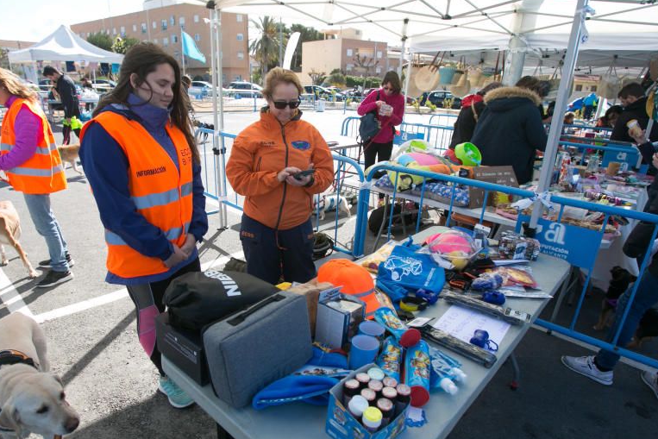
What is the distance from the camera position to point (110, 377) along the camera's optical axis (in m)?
2.77

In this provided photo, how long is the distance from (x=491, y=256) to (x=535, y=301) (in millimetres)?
602

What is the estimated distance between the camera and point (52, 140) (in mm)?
3847

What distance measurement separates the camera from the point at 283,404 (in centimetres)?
138

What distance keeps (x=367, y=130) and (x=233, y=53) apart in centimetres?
5600

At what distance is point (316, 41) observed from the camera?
192 ft

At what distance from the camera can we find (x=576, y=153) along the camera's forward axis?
7.59m

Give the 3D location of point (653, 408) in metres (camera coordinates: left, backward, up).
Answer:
(-2.39, -2.93, -1.40)

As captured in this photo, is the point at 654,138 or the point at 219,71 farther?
the point at 654,138

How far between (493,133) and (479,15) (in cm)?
435

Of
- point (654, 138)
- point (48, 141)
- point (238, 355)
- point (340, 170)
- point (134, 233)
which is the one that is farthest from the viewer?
point (654, 138)

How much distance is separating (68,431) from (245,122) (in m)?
16.7

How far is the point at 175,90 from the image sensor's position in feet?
7.37

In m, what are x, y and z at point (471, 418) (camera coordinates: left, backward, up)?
(-0.98, -2.67, -1.38)

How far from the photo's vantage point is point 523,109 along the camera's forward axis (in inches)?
170

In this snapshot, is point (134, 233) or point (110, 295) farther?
point (110, 295)

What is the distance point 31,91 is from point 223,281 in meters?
3.46

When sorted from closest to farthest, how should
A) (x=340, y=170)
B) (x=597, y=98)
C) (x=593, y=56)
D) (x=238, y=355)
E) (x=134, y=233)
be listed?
(x=238, y=355)
(x=134, y=233)
(x=340, y=170)
(x=593, y=56)
(x=597, y=98)

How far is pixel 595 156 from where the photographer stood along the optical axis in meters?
6.37

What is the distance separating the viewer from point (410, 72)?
11.8m

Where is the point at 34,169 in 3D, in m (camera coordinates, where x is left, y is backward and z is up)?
(2.83, -3.60, 0.48)

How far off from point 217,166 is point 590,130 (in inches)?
486

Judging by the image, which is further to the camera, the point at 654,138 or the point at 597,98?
the point at 597,98
